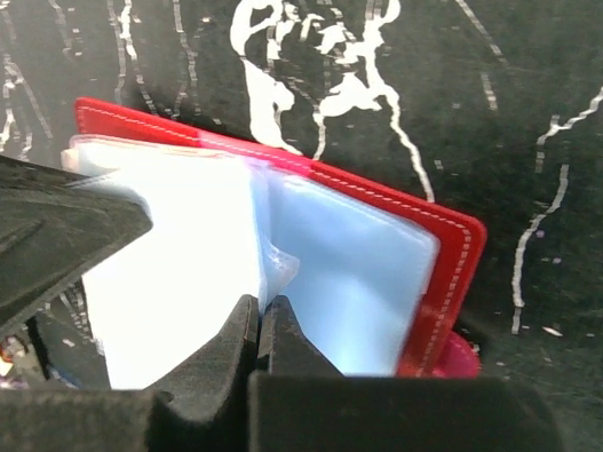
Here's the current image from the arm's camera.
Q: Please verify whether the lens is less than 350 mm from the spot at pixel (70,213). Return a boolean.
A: true
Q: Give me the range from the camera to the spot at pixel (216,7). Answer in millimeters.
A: ~158 mm
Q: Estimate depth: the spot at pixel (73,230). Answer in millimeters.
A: ~162 mm
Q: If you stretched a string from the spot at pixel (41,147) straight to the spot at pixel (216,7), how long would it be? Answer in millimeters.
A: ~143 mm
